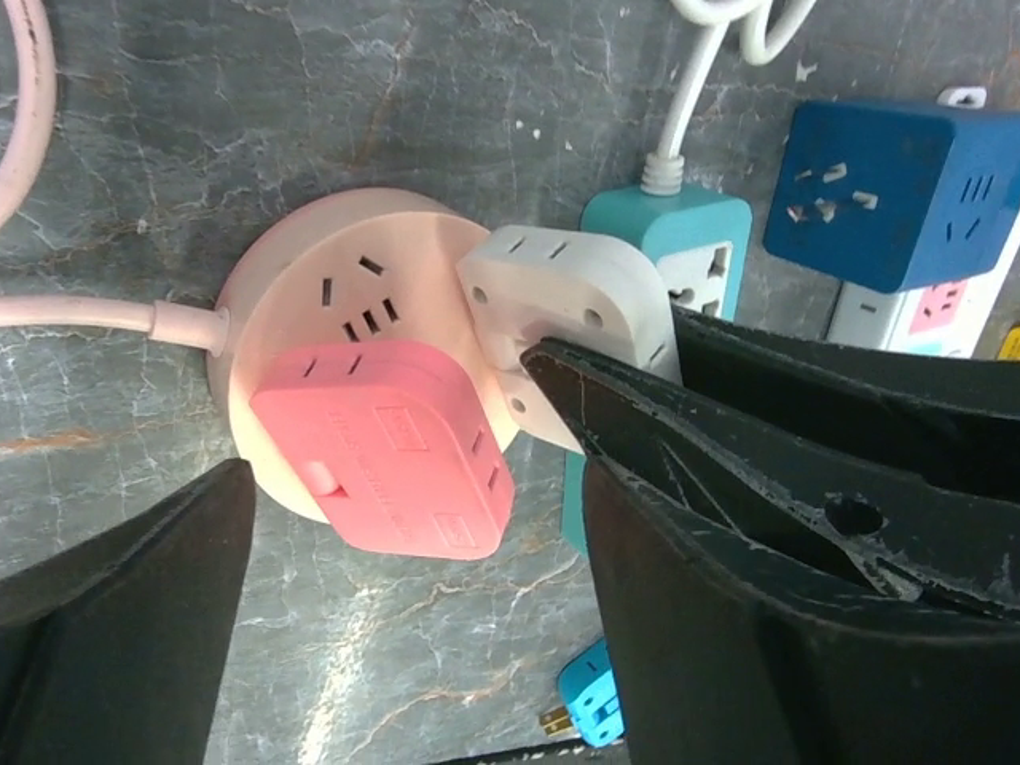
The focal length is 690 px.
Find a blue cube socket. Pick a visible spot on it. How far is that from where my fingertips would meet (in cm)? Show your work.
Where the fingertips would meet: pixel (414, 471), depth ≈ 14.9 cm
Blue cube socket: pixel (902, 174), depth ≈ 23.1 cm
Forward = object depth - fingertip depth = 23.1 - 14.9 = 8.2 cm
Right of the fingertips ≈ 16.4 cm
Down from the fingertips ≈ -9.0 cm
Total distance = √(forward² + right² + down²) = √(8.2² + 16.4² + (-9.0)²) = 20.4 cm
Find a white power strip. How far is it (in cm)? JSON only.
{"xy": [875, 322], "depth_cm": 30.7}
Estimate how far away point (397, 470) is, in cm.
16.6
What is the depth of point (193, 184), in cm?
18.0
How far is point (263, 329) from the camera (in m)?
0.175
